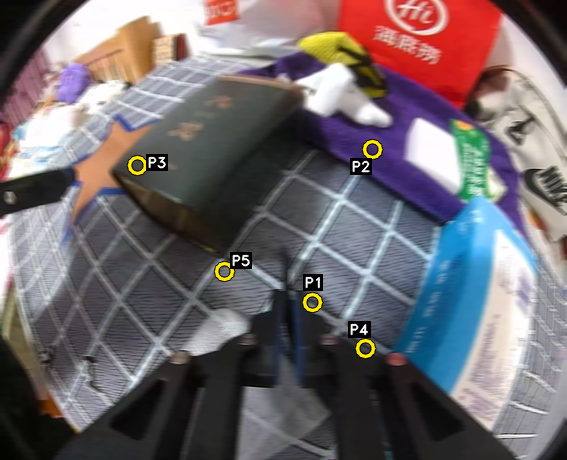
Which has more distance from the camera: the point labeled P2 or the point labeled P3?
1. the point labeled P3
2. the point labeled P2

2

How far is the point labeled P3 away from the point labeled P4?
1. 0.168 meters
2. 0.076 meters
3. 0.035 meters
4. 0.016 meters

1

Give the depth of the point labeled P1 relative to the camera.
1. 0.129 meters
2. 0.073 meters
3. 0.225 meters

1

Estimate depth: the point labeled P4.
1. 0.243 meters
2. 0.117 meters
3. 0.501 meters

2

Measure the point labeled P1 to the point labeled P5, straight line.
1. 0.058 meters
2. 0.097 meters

1

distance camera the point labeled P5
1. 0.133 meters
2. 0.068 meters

1

